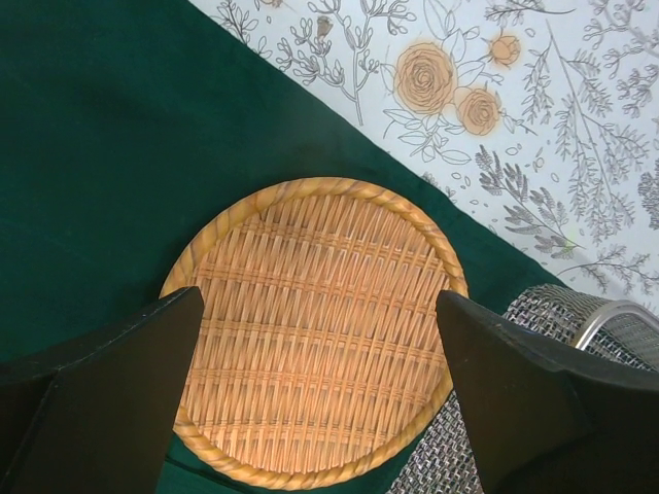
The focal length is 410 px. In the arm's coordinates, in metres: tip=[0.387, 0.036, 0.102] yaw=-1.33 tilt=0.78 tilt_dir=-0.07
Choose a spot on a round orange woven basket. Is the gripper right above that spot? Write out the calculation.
Round orange woven basket: pixel (319, 375)
Spot straight below the gripper: (281, 267)
Gap right in the image: about 0.022 m
Gap up in the image: about -0.065 m
Image right, in the arm's axes = (cos(yaw), sin(yaw)) = (cos(-1.33), sin(-1.33)) = (0.238, -0.971)
Image up, in the arm's axes = (-sin(yaw), cos(yaw)) = (0.971, 0.238)
Move = gap right * image right + gap up * image up = 0.022 * (0.238, -0.971) + (-0.065) * (0.971, 0.238) = (-0.058, -0.037) m
New position = tip + move = (0.387, 0.036) + (-0.058, -0.037) = (0.329, -0.001) m
Length of the move = sqrt((-0.058)^2 + (-0.037)^2) = 0.069 m
Lined up (within 0.02 m)? 0.069 >= 0.02, so no
